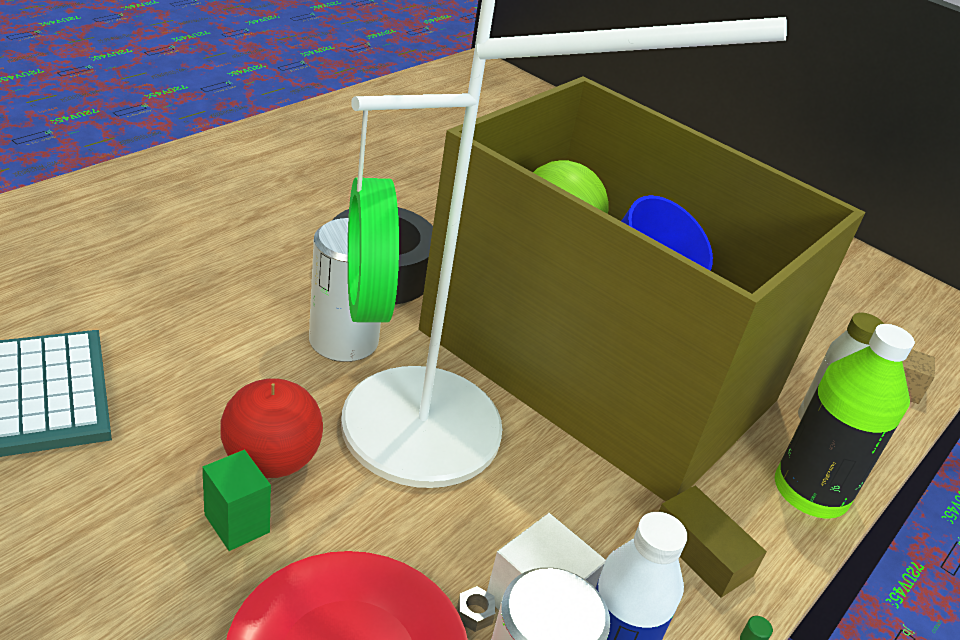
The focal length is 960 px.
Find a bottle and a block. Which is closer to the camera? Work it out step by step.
Bottle: pixel (644, 579), depth: about 59.1 cm
Block: pixel (714, 542), depth: about 74.9 cm
Comparison: 59.1 < 74.9
Answer: bottle
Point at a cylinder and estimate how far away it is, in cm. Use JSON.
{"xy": [757, 629], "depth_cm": 70.4}
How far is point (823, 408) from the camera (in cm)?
78.2
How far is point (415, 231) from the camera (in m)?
1.006
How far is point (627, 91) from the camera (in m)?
1.363
